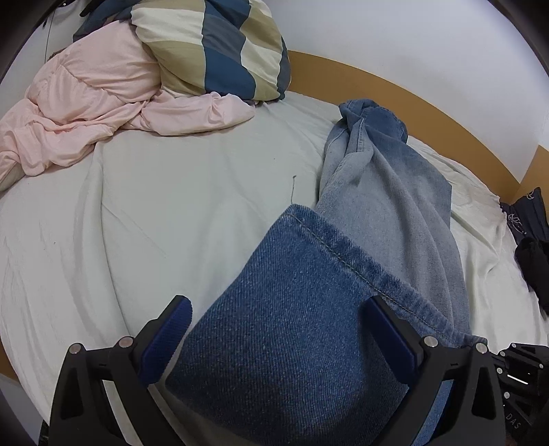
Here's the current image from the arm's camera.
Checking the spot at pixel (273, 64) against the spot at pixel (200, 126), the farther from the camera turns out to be the spot at pixel (273, 64).
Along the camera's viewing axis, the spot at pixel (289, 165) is 29.1 centimetres out.
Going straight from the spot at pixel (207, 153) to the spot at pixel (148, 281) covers 20.9 centimetres.
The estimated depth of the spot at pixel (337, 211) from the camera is 18.8 centimetres.
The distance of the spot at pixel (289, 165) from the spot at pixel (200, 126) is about 17.0 centimetres.
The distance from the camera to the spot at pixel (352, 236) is 19.2 centimetres.
